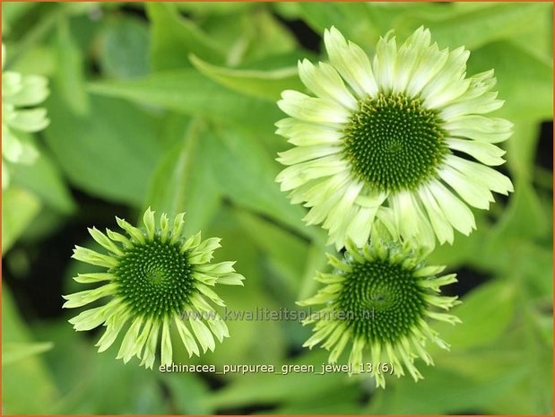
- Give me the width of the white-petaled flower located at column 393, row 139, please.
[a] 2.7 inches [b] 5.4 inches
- a
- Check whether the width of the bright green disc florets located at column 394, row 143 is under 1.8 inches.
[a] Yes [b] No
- a
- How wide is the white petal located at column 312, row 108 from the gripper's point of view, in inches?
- 0.3 inches.
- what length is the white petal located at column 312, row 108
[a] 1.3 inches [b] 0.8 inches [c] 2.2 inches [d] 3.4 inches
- b
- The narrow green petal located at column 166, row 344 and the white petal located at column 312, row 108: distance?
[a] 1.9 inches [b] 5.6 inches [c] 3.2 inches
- c
